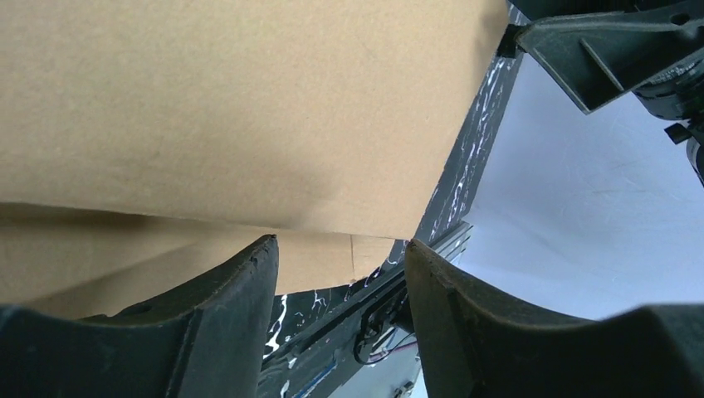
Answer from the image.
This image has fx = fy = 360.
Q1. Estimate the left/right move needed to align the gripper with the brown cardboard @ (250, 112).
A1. left: 0.03 meters

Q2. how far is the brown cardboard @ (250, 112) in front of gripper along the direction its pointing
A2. ~0.01 meters

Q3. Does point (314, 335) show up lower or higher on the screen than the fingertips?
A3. lower

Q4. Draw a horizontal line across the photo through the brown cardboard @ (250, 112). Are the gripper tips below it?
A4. yes

